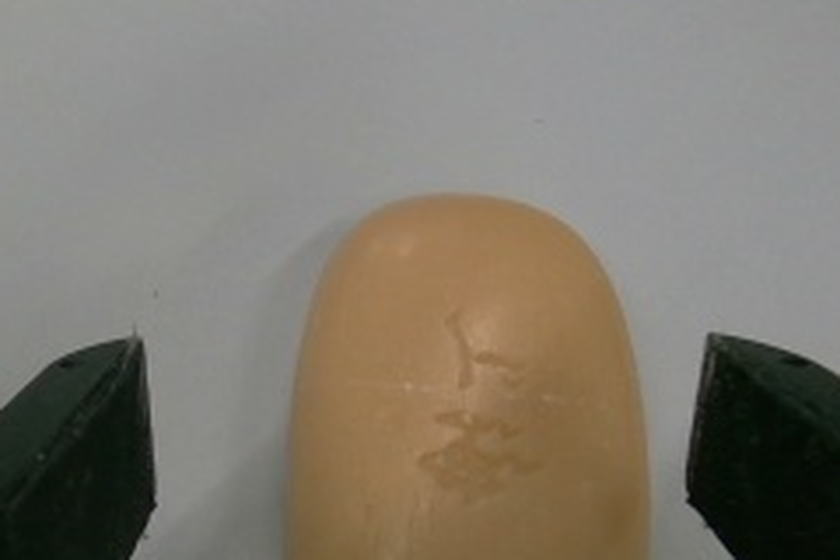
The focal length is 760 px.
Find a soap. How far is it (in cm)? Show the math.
Location: (470, 442)
Endpoints: (292, 470), (645, 470)
Span in the image = 645 − 292 = 353 px
Real span ≈ 5.3 cm
Distance = focal length × real span ÷ span in the image = 760 × 5.3 ÷ 353 = 11.4 cm
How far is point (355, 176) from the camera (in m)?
0.16
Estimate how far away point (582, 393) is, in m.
0.12
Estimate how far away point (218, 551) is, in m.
0.13
